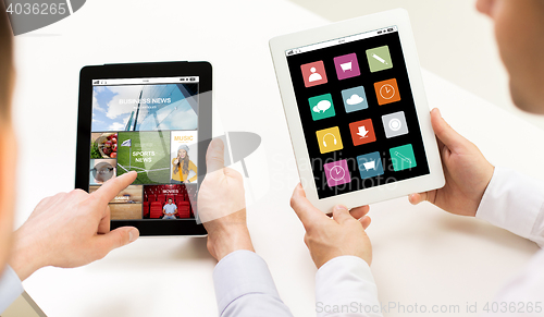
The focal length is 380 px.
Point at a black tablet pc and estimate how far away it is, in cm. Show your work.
Pixel: (147, 141)
Edges: (136, 64), (160, 234)
Size in the image = sqrt((160 - 136)^2 + (234 - 64)^2) = 172 px
Real size: about 24.2 cm
Depth = focal length * real size / size in the image = 380 * 24.2 / 172 = 53.5 cm
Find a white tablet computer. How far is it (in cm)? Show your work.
Pixel: (357, 111)
Edges: (333, 24), (381, 198)
Size in the image = sqrt((381 - 333)^2 + (198 - 24)^2) = 180 px
Real size: about 23.5 cm
Depth = focal length * real size / size in the image = 380 * 23.5 / 180 = 49.6 cm
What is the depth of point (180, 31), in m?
0.647
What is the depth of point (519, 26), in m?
0.318
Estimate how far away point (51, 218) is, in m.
0.480
